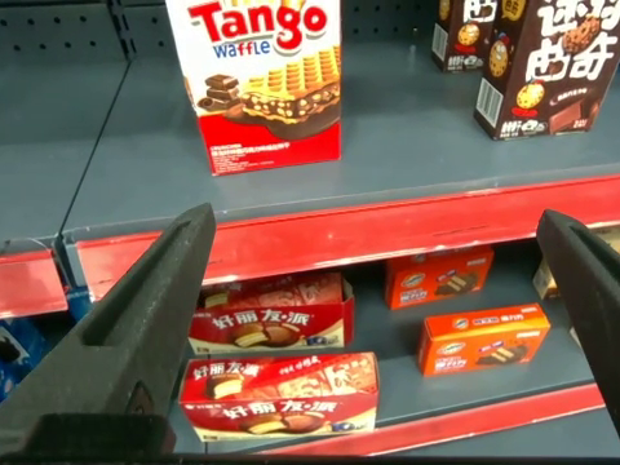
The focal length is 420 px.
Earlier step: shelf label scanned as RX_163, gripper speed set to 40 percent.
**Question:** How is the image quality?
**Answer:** The scene is evenly lit, but the image is a little soft.

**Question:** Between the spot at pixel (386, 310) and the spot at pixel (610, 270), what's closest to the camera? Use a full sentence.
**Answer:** Comparing how far the spot at pixel (386, 310) and the spot at pixel (610, 270) are from the camera, the nearer is the spot at pixel (610, 270).

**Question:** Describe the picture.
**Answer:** A gripper with two dark fingers faces grey store shelves with red edges, stocked with boxes of waffles, pies and cookies.

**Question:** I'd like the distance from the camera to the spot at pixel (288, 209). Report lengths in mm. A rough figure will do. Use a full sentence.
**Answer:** The distance between the lens and the spot at pixel (288, 209) is 291 mm.

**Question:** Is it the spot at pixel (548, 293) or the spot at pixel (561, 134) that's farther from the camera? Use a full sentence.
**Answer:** Comparing how far the spot at pixel (548, 293) and the spot at pixel (561, 134) are from the camera, the farther is the spot at pixel (548, 293).

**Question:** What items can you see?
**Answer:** Several boxed snacks in red, orange, white and brown packaging sit on grey shelves, with gripper fingers in front.

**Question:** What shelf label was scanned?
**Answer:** RX_163

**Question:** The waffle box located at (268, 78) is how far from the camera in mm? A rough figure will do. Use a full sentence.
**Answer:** From where the picture was taken, the waffle box located at (268, 78) is about 289 mm away.

